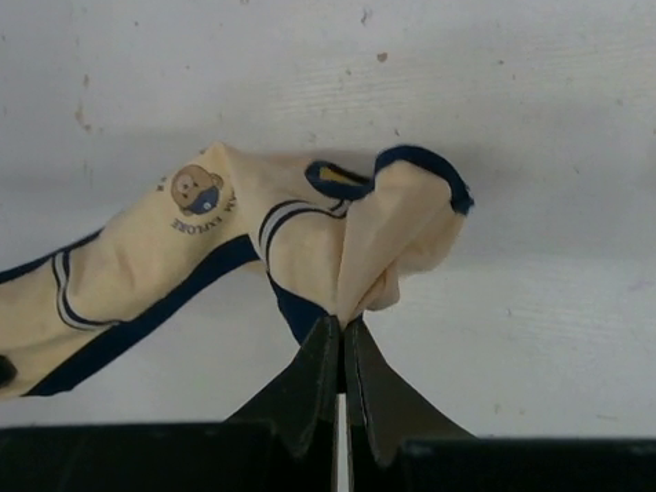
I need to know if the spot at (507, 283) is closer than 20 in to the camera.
yes
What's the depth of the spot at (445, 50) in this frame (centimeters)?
approx. 31.1 cm
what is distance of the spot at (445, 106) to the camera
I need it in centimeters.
approx. 31.8 cm
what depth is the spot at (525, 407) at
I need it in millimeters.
approx. 339 mm
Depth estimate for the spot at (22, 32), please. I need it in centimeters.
approx. 45.7 cm
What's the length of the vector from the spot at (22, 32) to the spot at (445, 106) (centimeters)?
approx. 37.1 cm
